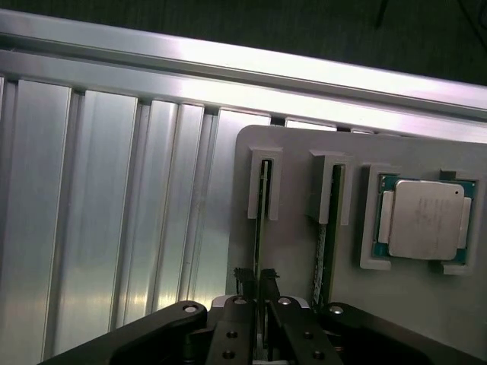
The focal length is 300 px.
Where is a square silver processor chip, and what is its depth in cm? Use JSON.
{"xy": [427, 207], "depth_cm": 16.1}
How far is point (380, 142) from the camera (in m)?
0.173
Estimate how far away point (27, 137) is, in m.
0.175
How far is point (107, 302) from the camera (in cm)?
18.3
